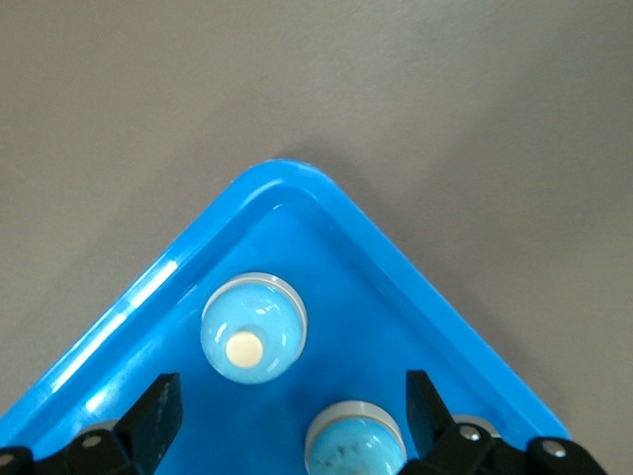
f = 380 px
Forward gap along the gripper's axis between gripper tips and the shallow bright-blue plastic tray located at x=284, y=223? 7.9 cm forward.
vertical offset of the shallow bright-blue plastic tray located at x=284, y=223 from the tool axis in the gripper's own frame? 6.1 cm up.
